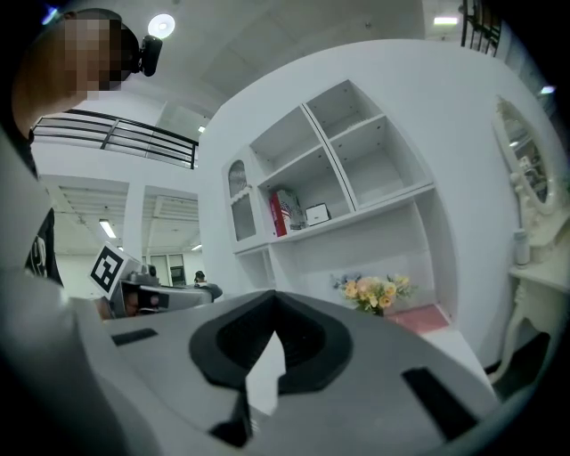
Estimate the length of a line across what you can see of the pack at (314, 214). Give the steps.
Real size ≈ 9.6 cm
Endpoints: (305, 218), (328, 210)
Apparent size = sqrt((328 - 305)^2 + (218 - 210)^2) = 24 px
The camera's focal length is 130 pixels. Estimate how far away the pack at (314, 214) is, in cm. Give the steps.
Distance from the camera = focal length * real size / apparent size = 130 * 9.6 / 24 = 52.0 cm
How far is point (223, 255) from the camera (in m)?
1.306
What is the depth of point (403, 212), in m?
0.508
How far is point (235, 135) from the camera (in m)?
1.297
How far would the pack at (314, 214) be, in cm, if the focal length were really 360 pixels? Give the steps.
Distance from the camera = focal length * real size / apparent size = 360 * 9.6 / 24 = 144.0 cm
